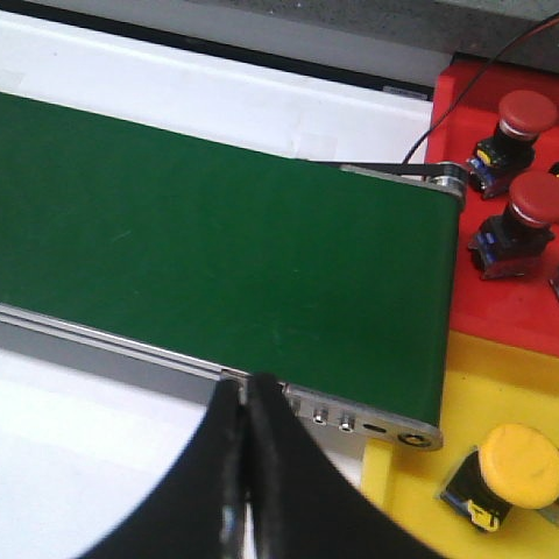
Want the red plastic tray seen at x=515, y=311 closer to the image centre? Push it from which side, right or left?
Right.
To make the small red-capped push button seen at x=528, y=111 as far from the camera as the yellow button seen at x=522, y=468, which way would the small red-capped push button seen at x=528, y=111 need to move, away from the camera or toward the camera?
Toward the camera.
